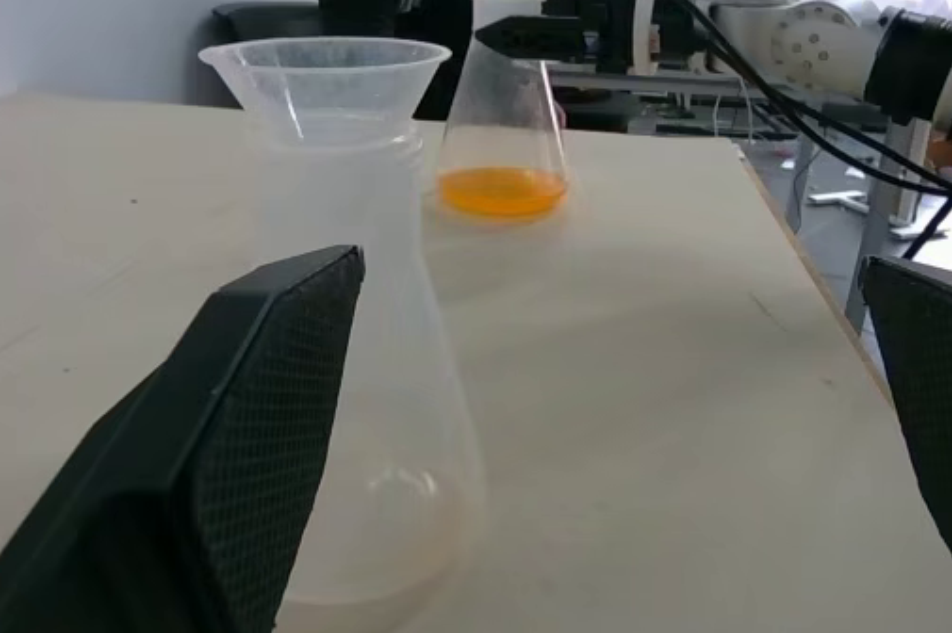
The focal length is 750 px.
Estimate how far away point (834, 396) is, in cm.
30.8
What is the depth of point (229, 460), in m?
0.062
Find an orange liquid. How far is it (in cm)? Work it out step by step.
Position in the image: (491, 189)
Opposite edges: (440, 192), (564, 192)
Size in the image = 564 - 440 = 124 px
True size: about 7.8 cm
Depth = focal length * true size / size in the image = 750 * 7.8 / 124 = 47.2 cm
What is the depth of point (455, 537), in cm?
21.5
